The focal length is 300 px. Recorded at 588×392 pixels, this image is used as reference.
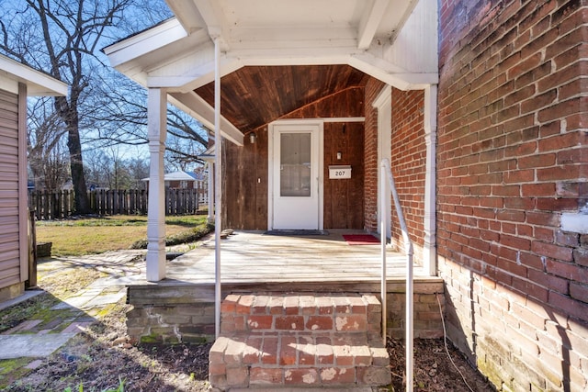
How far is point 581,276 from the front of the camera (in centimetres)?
124

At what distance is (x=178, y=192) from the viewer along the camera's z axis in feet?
42.2

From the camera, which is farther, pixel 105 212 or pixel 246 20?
pixel 105 212

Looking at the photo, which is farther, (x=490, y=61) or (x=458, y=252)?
(x=458, y=252)

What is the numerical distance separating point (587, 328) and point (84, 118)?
1433 cm

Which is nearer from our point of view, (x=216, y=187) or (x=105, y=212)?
(x=216, y=187)

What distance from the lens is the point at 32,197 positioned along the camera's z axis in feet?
32.1

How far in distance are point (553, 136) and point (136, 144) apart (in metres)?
12.4

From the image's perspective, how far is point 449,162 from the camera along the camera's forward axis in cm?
229

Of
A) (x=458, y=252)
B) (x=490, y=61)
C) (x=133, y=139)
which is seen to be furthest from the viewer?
(x=133, y=139)

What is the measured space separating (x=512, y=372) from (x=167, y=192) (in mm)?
13009

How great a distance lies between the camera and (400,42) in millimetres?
2445

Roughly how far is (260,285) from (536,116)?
6.51 feet

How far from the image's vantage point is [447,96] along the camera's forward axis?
2.32 metres

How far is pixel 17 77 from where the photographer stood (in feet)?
11.2

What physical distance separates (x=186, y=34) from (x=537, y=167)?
93.0 inches

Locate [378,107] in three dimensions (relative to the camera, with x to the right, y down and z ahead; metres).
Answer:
(1.29, -1.35, 4.55)

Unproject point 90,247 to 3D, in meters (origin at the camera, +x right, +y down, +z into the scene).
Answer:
(-4.24, 1.07, 6.20)

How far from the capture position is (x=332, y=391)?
168 centimetres

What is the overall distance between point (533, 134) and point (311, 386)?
1.78 meters

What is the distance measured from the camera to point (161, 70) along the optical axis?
243 centimetres

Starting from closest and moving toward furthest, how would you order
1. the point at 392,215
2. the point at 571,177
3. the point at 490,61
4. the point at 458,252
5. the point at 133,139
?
the point at 571,177 < the point at 490,61 < the point at 458,252 < the point at 392,215 < the point at 133,139

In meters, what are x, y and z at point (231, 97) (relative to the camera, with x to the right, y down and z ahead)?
(-0.76, -1.21, 3.64)
